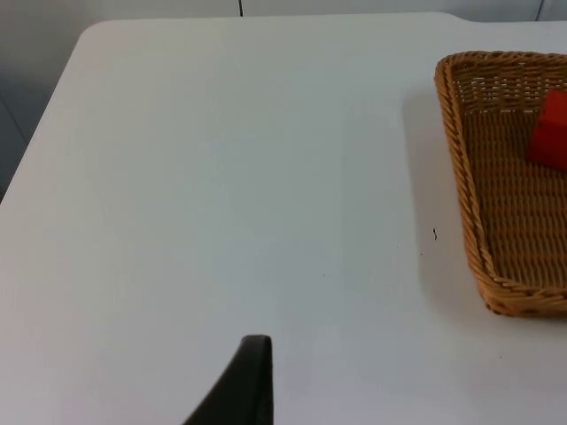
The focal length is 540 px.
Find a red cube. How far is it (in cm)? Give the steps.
Pixel: (547, 148)
Endpoints: (547, 96), (547, 165)
Apparent size = 165 − 96 = 69 px
Physical size ≈ 6.4 cm
Depth = focal length × physical size ÷ apparent size = 540 × 6.4 ÷ 69 = 50.1 cm
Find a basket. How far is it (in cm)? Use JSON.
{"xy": [491, 92], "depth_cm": 58.4}
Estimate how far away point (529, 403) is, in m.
0.400
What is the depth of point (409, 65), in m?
0.672
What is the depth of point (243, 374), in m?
0.127
